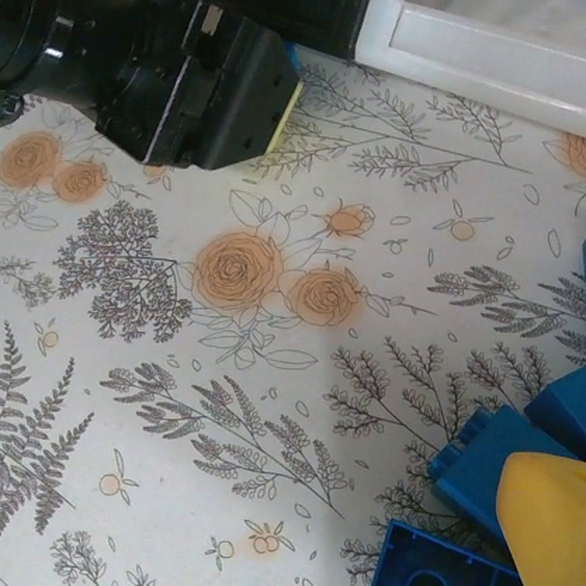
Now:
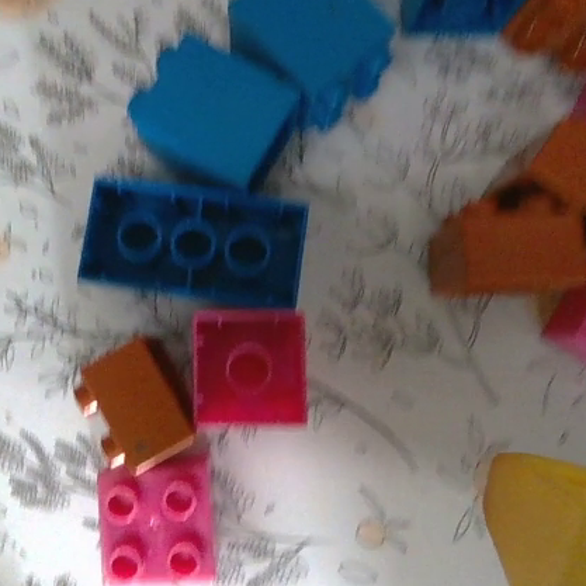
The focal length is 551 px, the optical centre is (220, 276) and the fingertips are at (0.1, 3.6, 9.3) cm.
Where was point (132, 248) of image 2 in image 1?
out of view
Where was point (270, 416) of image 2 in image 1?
out of view
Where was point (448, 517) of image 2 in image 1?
out of view
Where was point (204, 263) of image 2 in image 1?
out of view
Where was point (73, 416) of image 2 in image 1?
out of view
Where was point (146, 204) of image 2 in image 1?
[440, 556]
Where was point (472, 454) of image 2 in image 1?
out of view
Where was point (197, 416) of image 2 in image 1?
out of view
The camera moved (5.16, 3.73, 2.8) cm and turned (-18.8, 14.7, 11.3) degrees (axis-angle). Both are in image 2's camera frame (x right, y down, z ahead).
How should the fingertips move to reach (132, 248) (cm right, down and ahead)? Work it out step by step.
In image 1: out of view, so can't triangulate
Depth ≈ 16.3 cm
Right of the camera = (x − centre x) × depth ÷ focal length = (132 − 220) × 16.3 ÷ 551 = -2.6 cm
Down from the camera = (y − centre y) × depth ÷ focal length = (248 − 276) × 16.3 ÷ 551 = -0.8 cm
From the fingertips = (right, down, depth) − fingertips = (-2.6, -0.8, 16.3) − (0.1, 3.6, 9.3) = (-2.7, -4.4, 7.0) cm
Between the fingers? no
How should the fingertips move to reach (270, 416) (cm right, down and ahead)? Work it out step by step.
In image 1: out of view, so can't triangulate
Depth ≈ 15.0 cm
Right of the camera = (x − centre x) × depth ÷ focal length = (270 − 220) × 15.0 ÷ 551 = 1.4 cm
Down from the camera = (y − centre y) × depth ÷ focal length = (416 − 276) × 15.0 ÷ 551 = 3.8 cm
From the fingertips = (right, down, depth) − fingertips = (1.4, 3.8, 15.0) − (0.1, 3.6, 9.3) = (1.3, 0.2, 5.7) cm
Between the fingers? no
